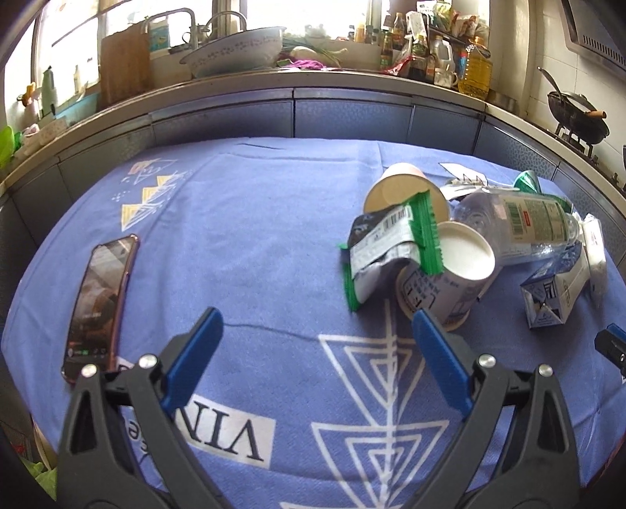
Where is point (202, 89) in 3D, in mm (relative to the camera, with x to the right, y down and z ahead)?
(-276, -382, 441)

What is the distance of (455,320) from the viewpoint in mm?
152

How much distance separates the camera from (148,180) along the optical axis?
0.322 m

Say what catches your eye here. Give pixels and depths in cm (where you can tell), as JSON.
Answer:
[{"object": "white paper cup", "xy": [446, 282], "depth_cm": 13.2}, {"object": "blue tablecloth", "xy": [254, 219], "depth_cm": 24.1}, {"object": "phone", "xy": [98, 298]}, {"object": "crinkled foil wrapper", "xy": [391, 254], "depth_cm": 14.1}]

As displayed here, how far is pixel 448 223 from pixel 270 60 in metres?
0.749

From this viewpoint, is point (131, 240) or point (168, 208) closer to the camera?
point (131, 240)

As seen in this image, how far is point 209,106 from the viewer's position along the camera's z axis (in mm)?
477

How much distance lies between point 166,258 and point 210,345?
148 millimetres

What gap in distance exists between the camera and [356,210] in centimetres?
25.4

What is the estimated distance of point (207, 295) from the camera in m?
0.177

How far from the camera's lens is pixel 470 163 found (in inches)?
14.34

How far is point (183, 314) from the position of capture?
16.3cm

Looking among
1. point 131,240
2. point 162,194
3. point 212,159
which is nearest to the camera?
point 131,240

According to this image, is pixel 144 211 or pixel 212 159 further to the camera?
pixel 212 159

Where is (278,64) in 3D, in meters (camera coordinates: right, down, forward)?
(-0.133, -0.636, 0.652)

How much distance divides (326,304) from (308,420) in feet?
0.280

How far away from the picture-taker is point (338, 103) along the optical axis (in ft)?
1.882

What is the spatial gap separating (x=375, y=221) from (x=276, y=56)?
0.757 m
